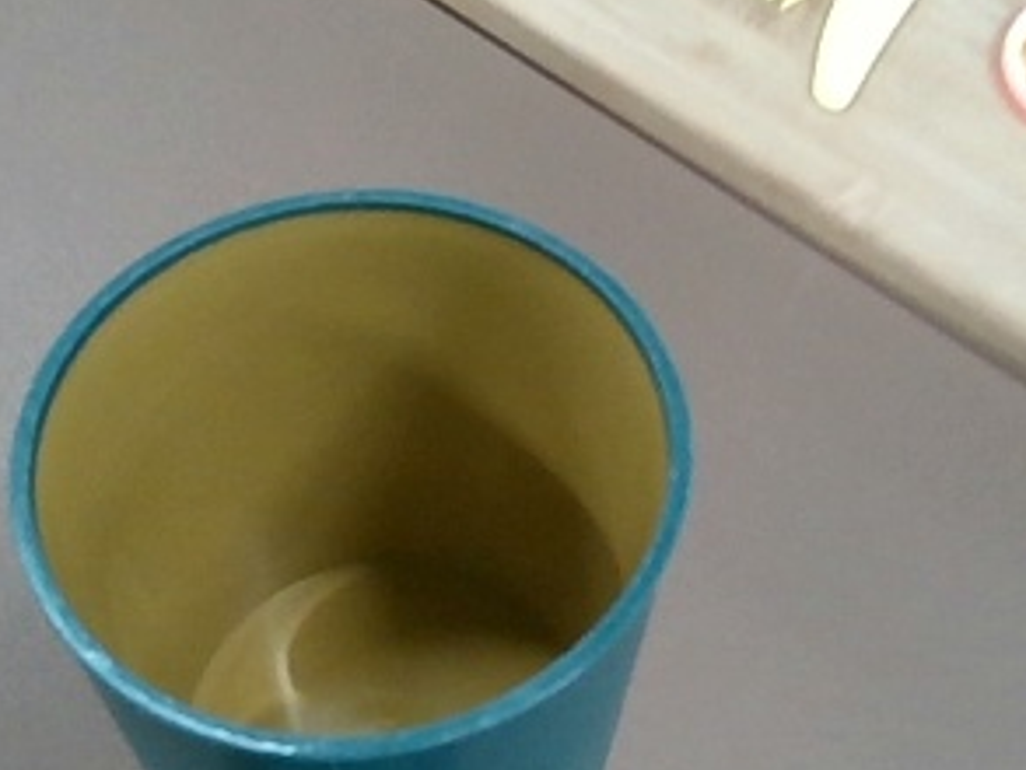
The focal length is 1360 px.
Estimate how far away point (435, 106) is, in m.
0.44
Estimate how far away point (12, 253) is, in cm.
40.7
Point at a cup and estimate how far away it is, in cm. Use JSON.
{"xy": [348, 474], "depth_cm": 22.7}
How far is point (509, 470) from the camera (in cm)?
21.5
